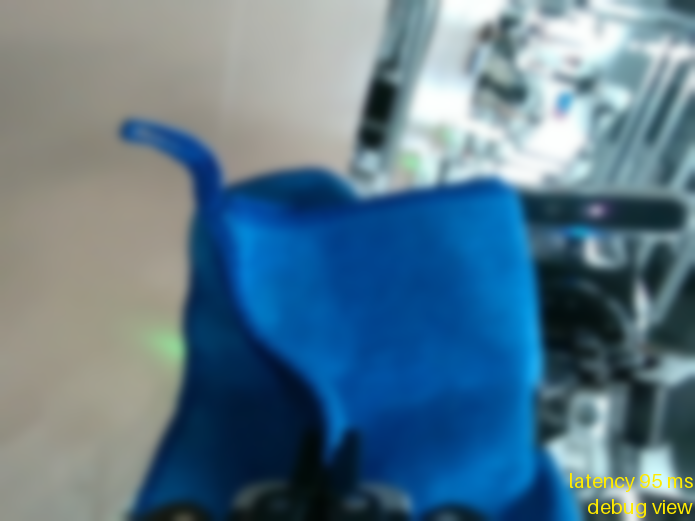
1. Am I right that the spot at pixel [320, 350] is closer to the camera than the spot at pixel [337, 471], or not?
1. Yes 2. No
2
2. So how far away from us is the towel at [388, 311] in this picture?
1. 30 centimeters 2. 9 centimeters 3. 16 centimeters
3
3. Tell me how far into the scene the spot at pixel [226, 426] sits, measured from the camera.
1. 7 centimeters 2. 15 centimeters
2
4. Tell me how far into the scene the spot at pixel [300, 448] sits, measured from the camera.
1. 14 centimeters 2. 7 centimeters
1
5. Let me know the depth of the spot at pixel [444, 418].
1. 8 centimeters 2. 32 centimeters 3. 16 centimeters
3
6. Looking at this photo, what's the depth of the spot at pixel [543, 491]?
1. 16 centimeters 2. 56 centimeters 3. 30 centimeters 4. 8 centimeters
1
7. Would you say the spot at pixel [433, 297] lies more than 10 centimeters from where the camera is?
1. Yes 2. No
1
